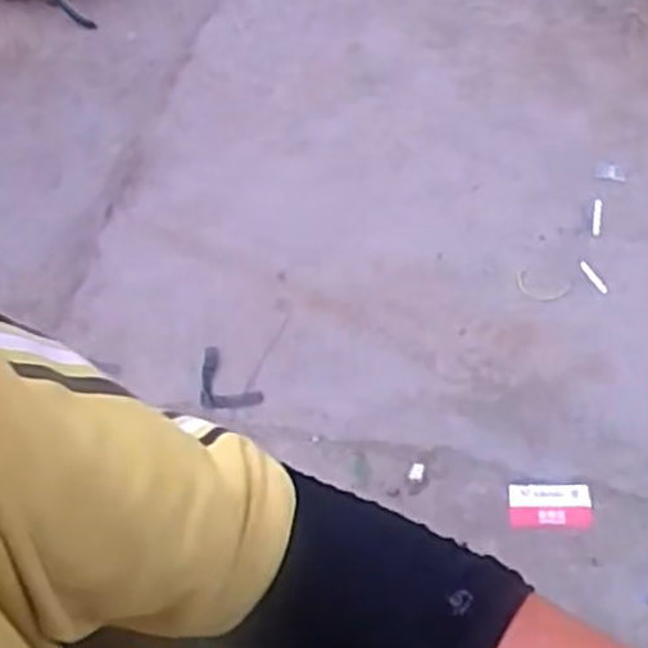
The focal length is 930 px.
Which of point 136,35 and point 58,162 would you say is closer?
point 58,162

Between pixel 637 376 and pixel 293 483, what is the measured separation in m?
0.734

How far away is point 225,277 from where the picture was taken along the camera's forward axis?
3.815 feet

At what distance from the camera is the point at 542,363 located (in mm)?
1085

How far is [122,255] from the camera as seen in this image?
1188 mm

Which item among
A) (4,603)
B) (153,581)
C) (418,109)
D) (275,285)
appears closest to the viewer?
(4,603)

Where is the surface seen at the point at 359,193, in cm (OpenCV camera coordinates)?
(4.8, -17.4, 122.2)

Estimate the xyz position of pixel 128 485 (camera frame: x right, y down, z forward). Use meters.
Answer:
(-0.072, 0.060, 0.362)

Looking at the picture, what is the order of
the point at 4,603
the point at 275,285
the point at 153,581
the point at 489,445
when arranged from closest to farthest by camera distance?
the point at 4,603 → the point at 153,581 → the point at 489,445 → the point at 275,285

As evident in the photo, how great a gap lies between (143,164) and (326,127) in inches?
9.90

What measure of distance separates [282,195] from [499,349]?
1.157 ft

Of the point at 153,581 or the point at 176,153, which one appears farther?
the point at 176,153

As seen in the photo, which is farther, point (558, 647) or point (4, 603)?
point (558, 647)

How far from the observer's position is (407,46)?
1398 millimetres

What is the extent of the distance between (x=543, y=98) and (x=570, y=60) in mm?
81

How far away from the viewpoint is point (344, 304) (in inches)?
45.37

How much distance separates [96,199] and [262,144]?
229 mm

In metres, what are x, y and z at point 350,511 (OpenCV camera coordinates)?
(0.013, 0.086, 0.437)

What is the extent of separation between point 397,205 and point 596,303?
0.288 metres

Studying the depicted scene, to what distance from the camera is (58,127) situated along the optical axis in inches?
51.27

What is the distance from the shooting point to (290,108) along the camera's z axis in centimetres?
130.4

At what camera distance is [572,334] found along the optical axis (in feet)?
3.611

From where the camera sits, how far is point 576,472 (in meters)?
1.021
